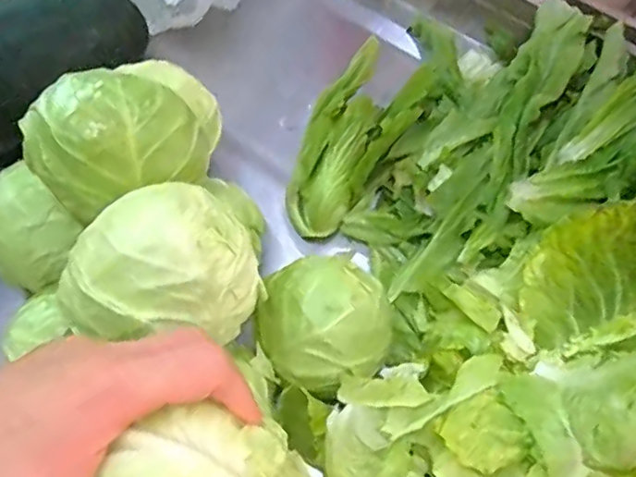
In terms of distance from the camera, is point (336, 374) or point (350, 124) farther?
point (350, 124)

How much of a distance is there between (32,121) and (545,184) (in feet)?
1.629

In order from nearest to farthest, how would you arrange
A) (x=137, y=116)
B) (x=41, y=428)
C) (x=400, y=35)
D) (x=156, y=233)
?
1. (x=41, y=428)
2. (x=156, y=233)
3. (x=137, y=116)
4. (x=400, y=35)

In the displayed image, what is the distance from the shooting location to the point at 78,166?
19.22 inches

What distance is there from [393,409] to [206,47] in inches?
24.58

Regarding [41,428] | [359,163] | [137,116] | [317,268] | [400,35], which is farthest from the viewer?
[400,35]

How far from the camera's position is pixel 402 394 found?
0.543 metres

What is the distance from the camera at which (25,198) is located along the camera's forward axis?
22.16 inches

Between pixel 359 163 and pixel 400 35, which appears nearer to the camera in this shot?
pixel 359 163

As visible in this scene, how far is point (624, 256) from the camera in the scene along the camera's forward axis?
1.870 ft

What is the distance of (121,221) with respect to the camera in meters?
0.445

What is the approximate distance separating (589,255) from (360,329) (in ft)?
0.761

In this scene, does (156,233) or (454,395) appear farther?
(454,395)

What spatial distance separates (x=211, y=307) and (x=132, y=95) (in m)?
0.194

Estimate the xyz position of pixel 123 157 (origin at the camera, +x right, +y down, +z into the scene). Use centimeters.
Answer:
(-16.2, -6.7, 49.4)

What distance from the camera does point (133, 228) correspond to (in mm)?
434

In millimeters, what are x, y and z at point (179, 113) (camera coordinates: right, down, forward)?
(-118, -107, 507)

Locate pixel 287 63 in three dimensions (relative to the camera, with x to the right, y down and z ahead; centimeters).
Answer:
(-4.8, -27.1, 91.7)

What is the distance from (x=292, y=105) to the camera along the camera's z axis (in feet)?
3.055

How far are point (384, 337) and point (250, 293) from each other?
148mm

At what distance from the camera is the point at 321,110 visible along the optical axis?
2.328ft

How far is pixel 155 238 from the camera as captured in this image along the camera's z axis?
1.407 feet

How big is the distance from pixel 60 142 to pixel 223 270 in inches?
6.91
